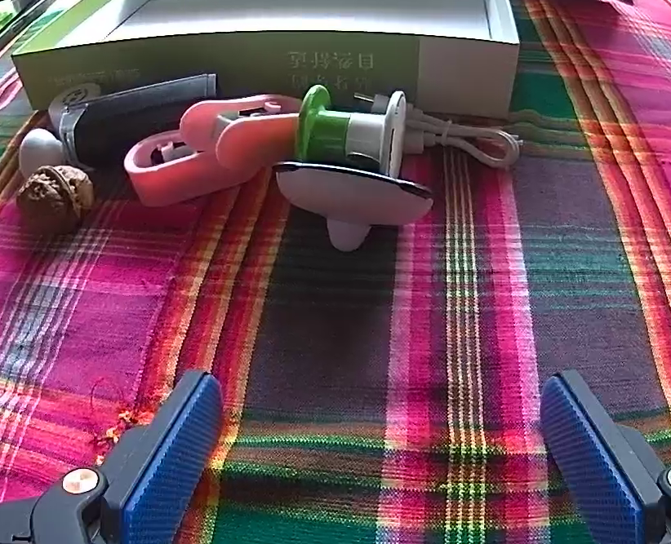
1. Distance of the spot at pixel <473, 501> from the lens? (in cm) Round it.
10 centimeters
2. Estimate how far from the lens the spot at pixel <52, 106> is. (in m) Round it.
0.19 meters
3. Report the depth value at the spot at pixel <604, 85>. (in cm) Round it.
21 centimeters
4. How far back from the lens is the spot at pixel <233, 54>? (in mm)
185 millimeters
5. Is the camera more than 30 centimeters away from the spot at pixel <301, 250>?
No
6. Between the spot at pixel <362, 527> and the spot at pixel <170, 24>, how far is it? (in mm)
292 millimeters
